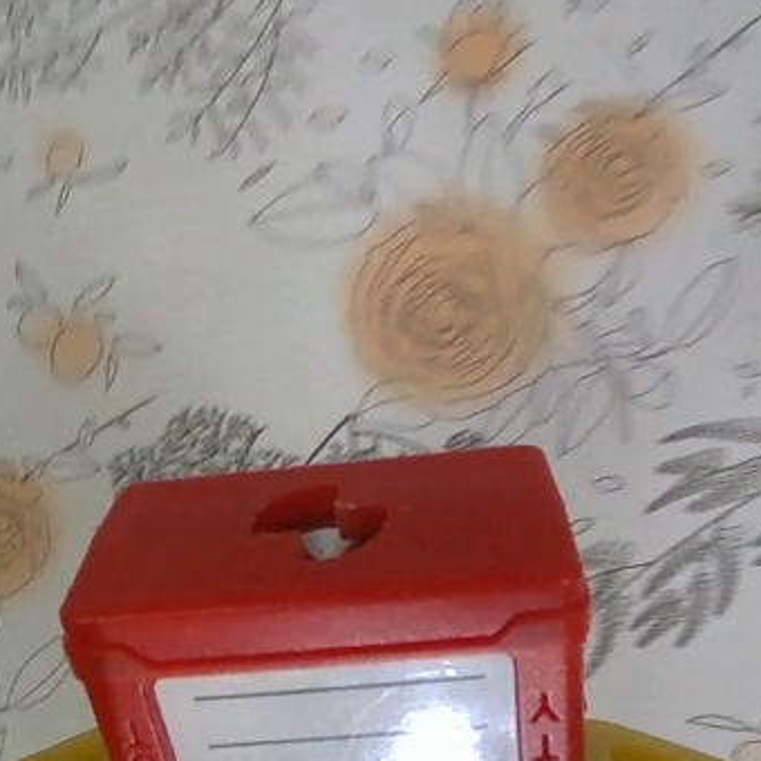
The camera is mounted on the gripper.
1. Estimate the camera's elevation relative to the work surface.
roughly 6.8 in
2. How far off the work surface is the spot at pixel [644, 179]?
roughly 0.0 in
